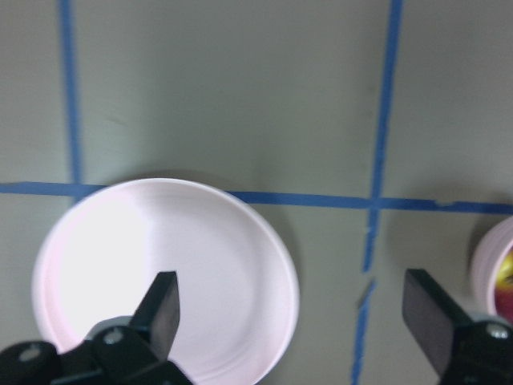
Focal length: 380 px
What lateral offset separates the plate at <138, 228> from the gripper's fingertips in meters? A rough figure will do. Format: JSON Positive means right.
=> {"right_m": -0.11}
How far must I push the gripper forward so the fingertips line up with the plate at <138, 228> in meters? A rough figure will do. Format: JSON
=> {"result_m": 0.14}
